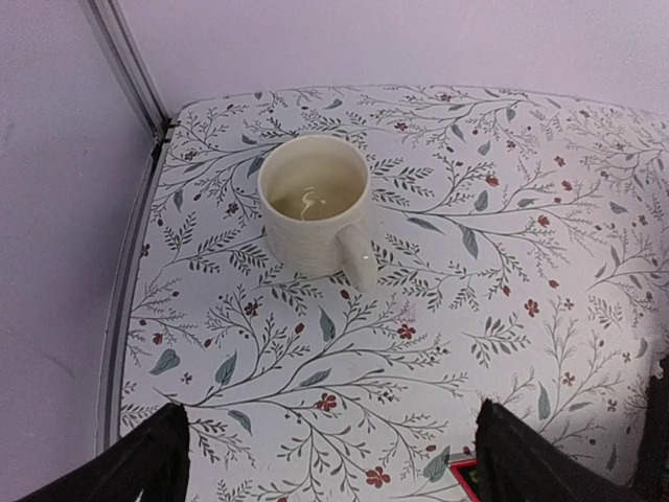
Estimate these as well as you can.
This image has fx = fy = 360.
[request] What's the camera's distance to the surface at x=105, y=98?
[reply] About 35 centimeters
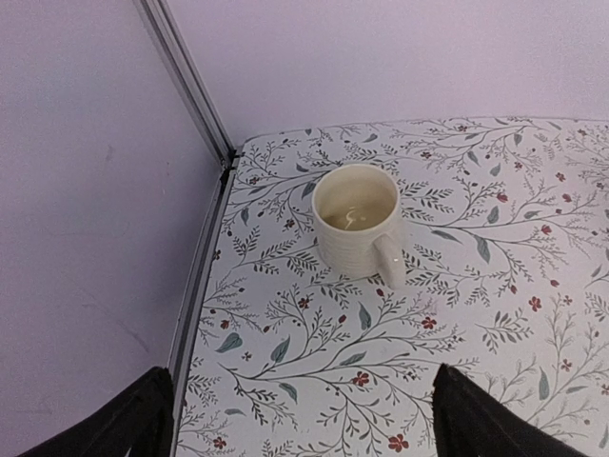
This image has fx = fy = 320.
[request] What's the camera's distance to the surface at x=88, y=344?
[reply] About 27 centimeters
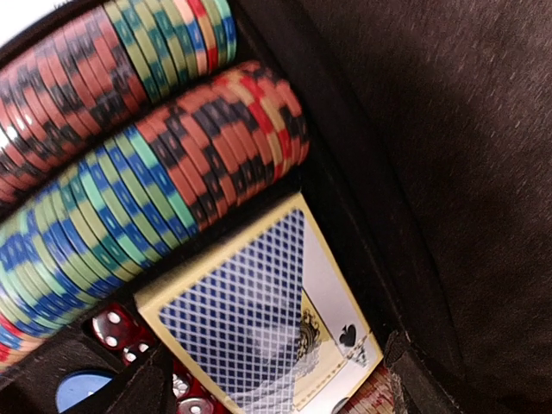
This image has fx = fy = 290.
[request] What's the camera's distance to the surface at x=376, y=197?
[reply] About 10 centimeters
